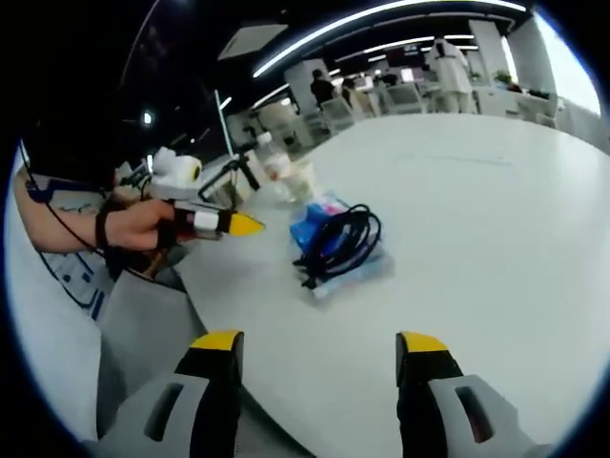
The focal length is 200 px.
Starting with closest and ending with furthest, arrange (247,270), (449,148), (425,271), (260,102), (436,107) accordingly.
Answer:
1. (425,271)
2. (247,270)
3. (449,148)
4. (436,107)
5. (260,102)

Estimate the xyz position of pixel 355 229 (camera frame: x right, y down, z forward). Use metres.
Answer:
(0.052, -0.010, 0.243)

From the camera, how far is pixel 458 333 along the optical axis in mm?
140

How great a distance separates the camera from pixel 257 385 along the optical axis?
176 mm

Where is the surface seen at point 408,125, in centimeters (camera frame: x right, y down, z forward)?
(38.5, -45.4, 66.3)

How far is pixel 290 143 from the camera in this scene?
13.799 feet

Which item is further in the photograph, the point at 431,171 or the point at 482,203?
the point at 431,171

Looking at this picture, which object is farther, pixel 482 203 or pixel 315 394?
pixel 482 203

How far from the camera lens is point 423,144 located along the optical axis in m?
0.471

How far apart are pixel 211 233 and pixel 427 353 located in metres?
0.281

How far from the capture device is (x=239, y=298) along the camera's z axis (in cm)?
30.0

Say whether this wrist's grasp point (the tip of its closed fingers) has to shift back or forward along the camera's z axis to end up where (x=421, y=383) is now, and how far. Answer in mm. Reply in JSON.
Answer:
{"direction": "back", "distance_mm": 78}

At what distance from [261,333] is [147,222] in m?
0.224

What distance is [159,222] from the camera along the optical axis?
22.8 cm

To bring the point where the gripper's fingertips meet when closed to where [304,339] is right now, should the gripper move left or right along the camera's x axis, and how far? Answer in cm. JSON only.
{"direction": "left", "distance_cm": 2.2}

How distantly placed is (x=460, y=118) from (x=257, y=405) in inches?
40.95

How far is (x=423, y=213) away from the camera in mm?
280

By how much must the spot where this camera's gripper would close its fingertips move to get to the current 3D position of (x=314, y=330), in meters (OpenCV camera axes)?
(-0.011, 0.050, 0.084)

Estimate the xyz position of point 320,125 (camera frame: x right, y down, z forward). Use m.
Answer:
(0.132, -2.113, 3.396)

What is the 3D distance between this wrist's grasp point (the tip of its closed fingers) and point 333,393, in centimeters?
9.4

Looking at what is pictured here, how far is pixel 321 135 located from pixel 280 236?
3.730 metres

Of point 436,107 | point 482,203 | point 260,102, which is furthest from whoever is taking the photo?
point 260,102

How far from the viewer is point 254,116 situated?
13.649 feet

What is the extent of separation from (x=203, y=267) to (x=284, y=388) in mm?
359

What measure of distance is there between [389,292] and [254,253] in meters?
0.263

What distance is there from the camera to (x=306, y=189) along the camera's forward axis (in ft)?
1.366

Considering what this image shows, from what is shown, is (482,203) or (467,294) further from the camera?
(482,203)
